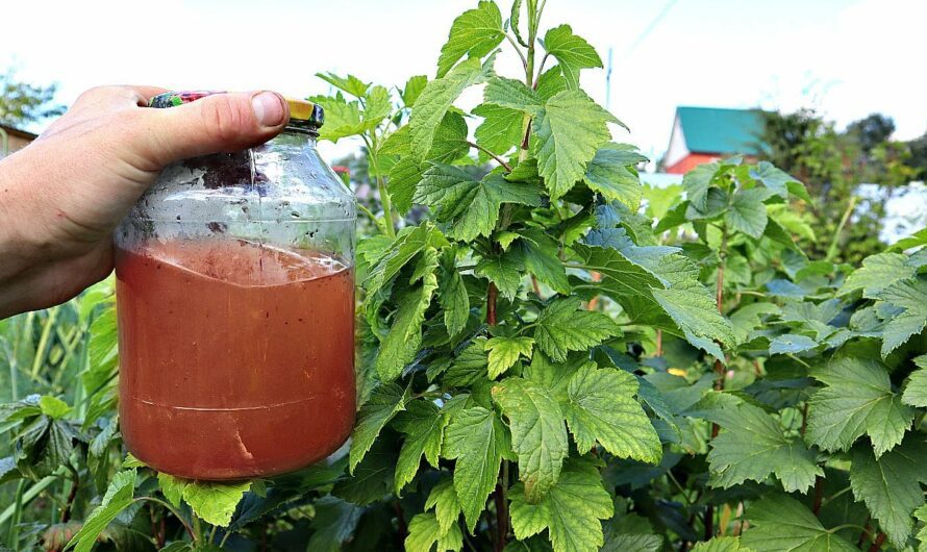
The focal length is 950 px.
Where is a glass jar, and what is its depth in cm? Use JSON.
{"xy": [240, 308], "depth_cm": 47.8}
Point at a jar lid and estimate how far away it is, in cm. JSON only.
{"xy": [296, 105], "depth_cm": 49.3}
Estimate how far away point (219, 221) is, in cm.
48.8
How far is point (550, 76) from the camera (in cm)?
54.7
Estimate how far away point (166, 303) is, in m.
0.48
